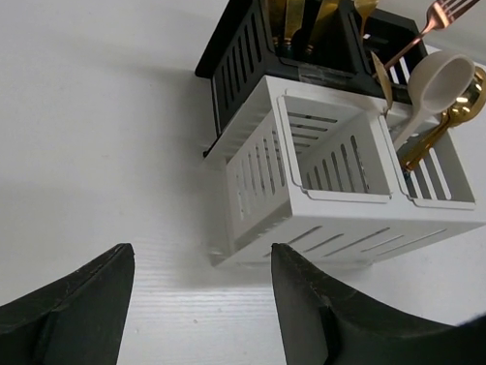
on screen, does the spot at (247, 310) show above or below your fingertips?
In the picture, the spot at (247, 310) is below the fingertips.

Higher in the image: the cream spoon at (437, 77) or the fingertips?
In the image, the cream spoon at (437, 77) appears higher than the fingertips.

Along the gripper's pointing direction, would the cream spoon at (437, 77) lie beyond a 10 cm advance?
yes

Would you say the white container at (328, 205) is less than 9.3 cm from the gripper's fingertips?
no

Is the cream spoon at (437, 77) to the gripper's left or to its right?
Going by the photo, right.

